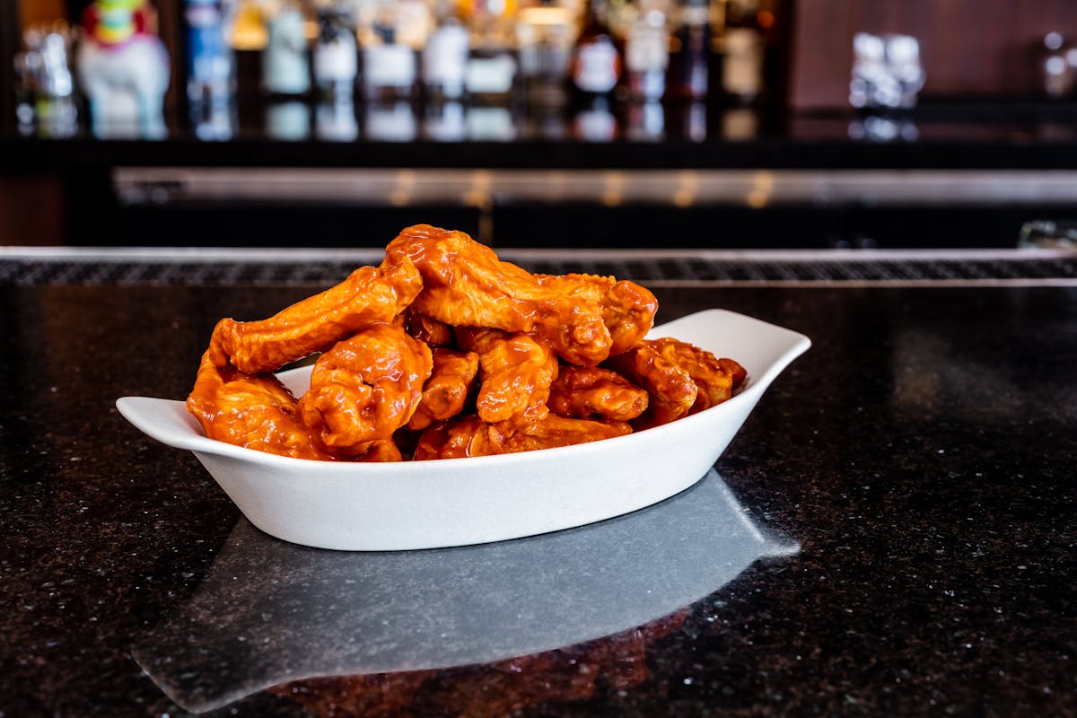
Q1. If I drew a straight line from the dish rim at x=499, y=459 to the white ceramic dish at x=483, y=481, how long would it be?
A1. 1.5 cm

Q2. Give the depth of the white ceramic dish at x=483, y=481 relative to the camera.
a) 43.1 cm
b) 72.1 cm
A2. b

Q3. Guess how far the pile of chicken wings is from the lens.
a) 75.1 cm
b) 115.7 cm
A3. a

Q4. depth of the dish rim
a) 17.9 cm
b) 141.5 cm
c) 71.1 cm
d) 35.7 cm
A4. c

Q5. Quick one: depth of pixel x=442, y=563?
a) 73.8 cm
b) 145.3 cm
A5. a

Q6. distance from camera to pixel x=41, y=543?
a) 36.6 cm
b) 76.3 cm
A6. b

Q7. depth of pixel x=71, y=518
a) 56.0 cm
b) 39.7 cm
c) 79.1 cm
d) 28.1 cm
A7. c

